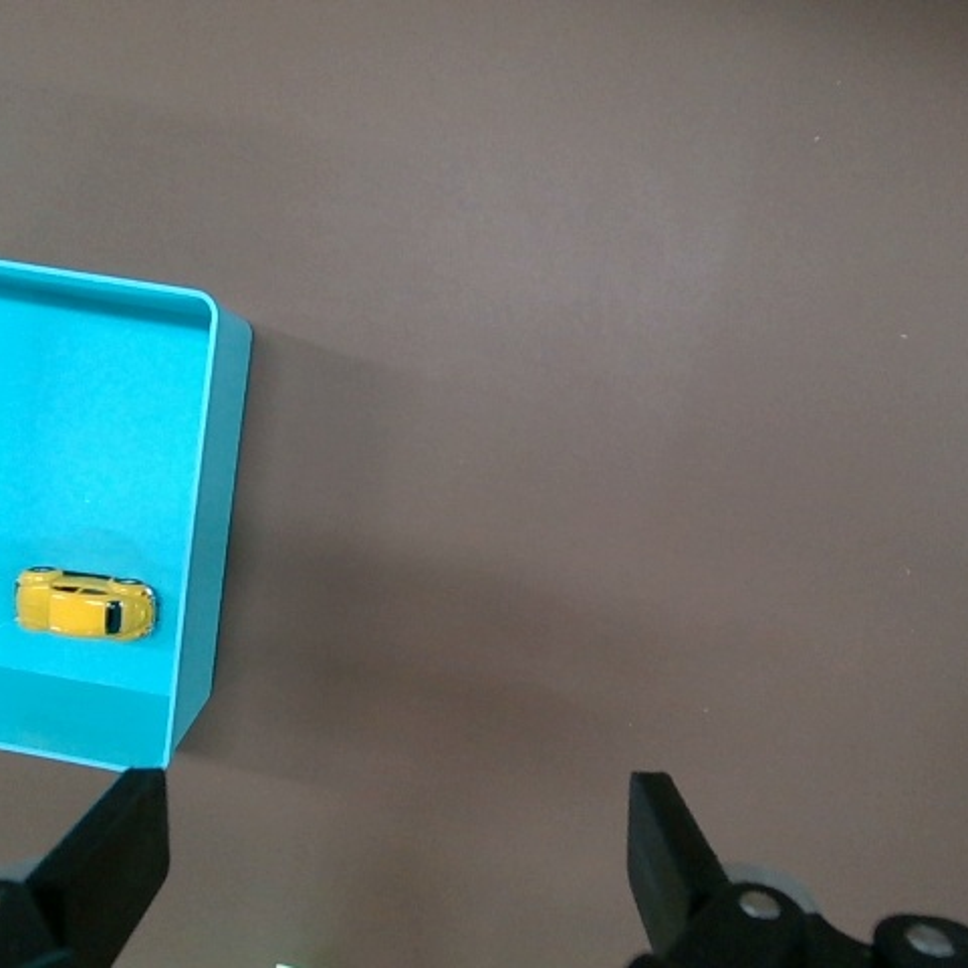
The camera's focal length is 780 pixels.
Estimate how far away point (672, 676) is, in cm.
60.0
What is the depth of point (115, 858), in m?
0.128
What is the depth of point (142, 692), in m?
0.617
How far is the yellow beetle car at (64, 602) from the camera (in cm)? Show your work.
Actual span ≈ 10.2 cm
Endpoints: (15, 595), (155, 615)
Apparent span = √((155 − 15)² + (615 − 595)²) = 141 px
Depth = focal length × actual span / apparent span = 780 × 10.2 / 141 = 56.4 cm
